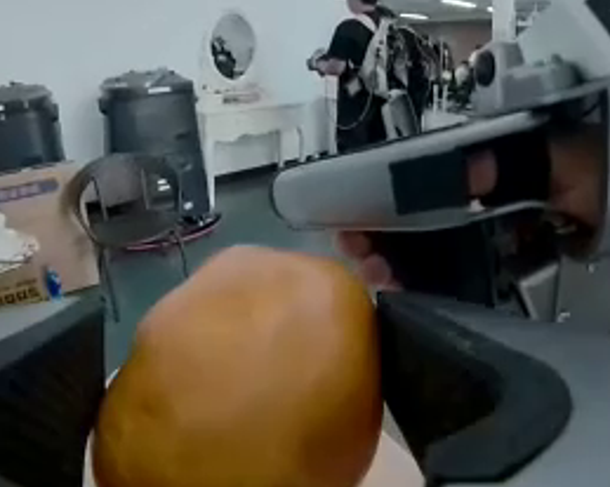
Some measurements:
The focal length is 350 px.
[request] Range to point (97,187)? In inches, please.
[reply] roughly 62.0 in
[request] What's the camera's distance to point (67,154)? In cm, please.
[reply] roughly 207.1 cm
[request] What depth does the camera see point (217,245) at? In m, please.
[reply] roughly 2.236 m
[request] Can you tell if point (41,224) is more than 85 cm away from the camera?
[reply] yes
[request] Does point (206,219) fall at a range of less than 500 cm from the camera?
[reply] yes
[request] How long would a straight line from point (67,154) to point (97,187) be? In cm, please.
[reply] roughly 84.7 cm
